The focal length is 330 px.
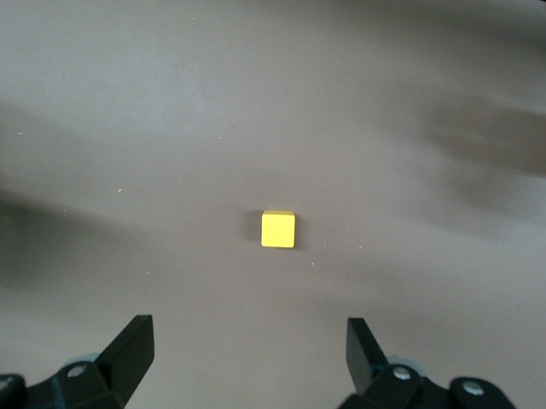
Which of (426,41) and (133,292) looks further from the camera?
(133,292)

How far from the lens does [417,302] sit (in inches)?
22.01

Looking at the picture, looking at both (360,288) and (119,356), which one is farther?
(360,288)

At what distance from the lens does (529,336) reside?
0.561 m

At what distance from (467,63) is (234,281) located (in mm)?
512

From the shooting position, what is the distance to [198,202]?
548mm

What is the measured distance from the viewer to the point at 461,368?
57.2 centimetres

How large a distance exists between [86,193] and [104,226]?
0.202 ft

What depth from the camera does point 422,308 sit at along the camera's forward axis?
560 mm

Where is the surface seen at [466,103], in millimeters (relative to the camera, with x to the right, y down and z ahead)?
(300, -161, 514)

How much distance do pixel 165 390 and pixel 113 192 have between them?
369mm

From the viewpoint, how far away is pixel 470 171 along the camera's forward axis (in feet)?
1.732

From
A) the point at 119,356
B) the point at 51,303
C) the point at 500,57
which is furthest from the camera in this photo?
the point at 51,303

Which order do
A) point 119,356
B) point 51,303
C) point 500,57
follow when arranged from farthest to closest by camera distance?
1. point 51,303
2. point 500,57
3. point 119,356

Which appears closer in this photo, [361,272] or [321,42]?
[321,42]

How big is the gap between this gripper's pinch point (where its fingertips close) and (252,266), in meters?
0.399

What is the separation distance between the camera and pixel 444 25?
1.642 feet

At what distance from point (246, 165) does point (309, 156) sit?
0.102 metres

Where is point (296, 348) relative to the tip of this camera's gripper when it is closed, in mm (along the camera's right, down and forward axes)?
(48, 190, 413)

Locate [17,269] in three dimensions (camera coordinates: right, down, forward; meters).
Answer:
(-0.452, 0.112, 0.574)

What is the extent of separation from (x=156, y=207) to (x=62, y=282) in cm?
22.0

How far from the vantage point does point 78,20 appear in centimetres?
51.6

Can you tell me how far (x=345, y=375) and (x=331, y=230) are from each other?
26.4 cm

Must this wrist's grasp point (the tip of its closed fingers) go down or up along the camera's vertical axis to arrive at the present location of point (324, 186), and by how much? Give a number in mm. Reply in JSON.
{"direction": "up", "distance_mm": 92}

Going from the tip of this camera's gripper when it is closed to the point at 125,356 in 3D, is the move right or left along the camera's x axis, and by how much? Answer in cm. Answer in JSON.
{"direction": "left", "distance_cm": 4.5}

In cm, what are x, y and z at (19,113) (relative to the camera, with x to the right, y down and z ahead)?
(-42.1, -15.2, 53.8)

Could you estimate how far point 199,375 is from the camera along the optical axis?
590mm
